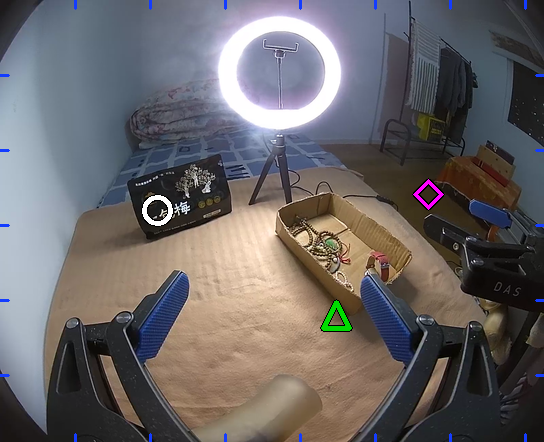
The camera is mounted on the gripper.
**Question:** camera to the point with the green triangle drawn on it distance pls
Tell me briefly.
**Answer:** 31.7cm, roughly.

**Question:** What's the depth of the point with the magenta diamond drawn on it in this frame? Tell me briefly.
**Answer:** Around 130.1cm.

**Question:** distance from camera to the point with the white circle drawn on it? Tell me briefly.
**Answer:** Its depth is about 42.4cm.

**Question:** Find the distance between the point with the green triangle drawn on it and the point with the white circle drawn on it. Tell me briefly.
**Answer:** roughly 42.5cm

